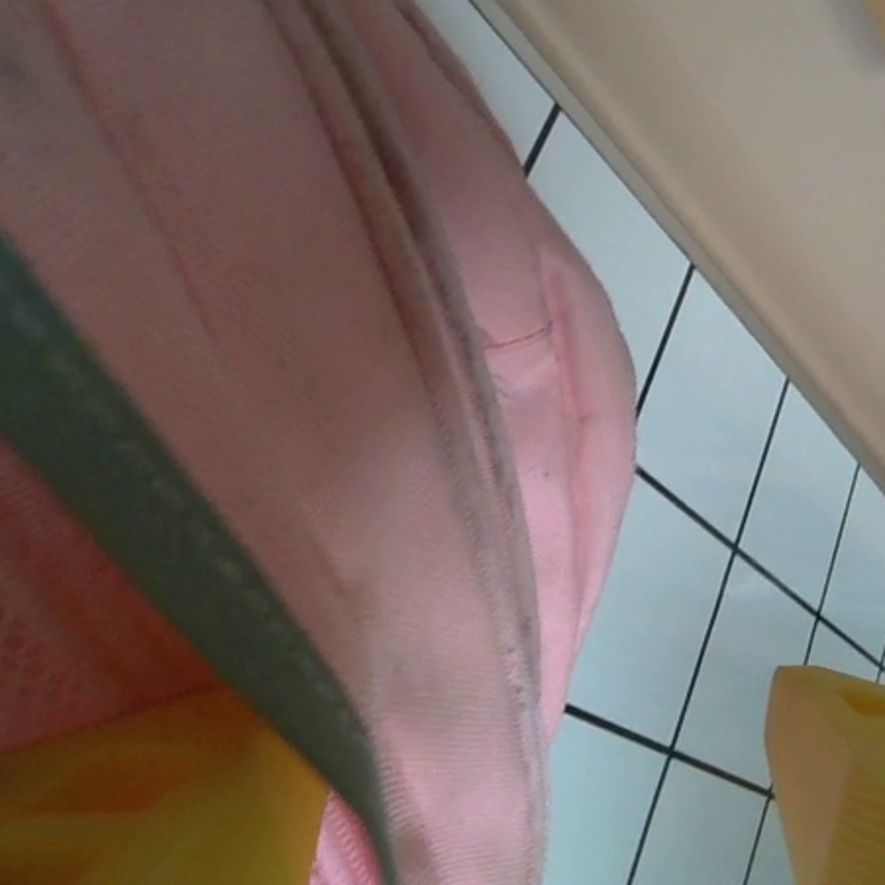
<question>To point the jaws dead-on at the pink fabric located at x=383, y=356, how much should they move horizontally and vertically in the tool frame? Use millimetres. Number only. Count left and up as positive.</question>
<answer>[21, 36]</answer>
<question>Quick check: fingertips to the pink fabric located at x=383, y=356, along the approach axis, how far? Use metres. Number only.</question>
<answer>0.022</answer>
